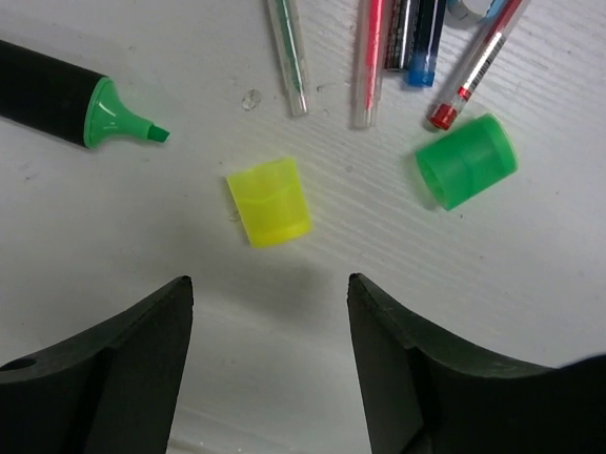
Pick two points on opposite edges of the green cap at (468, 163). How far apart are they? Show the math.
Real size ≈ 2.5 cm
Edges: (451, 134), (484, 189)
Size in pixels = √((484 - 451)² + (189 - 134)²) = 64 px
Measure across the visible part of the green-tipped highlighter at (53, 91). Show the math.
Real size ≈ 2.6 cm
Edges: (40, 129), (64, 61)
Size in pixels = √((64 - 40)² + (129 - 61)²) = 72 px
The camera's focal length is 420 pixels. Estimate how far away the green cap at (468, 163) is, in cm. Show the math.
Distance from the camera = focal length · real size / size in pixels = 420 · 2.5 / 64 = 16.4 cm
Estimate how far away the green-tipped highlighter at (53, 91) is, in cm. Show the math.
Distance from the camera = focal length · real size / size in pixels = 420 · 2.6 / 72 = 15.2 cm
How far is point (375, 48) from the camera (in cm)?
15.1
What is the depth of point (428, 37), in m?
0.15
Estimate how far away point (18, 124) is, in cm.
16.1
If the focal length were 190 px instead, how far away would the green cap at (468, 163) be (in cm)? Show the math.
Distance from the camera = focal length · real size / size in pixels = 190 · 2.5 / 64 = 7.4 cm
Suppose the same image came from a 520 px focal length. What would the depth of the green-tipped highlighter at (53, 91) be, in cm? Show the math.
Distance from the camera = focal length · real size / size in pixels = 520 · 2.6 / 72 = 18.8 cm
